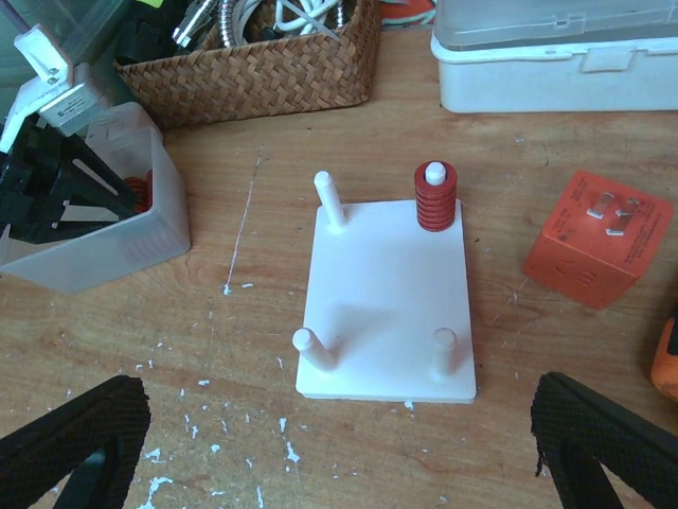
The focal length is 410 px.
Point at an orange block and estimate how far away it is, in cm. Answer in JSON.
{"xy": [599, 239], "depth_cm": 24.7}
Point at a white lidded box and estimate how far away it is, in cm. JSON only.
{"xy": [551, 64], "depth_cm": 33.1}
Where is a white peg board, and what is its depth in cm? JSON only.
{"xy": [387, 286], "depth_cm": 31.0}
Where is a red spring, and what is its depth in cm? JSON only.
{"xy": [435, 202], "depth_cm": 29.0}
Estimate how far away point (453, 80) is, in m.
0.37
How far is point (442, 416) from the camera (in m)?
0.27
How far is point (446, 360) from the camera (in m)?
0.24
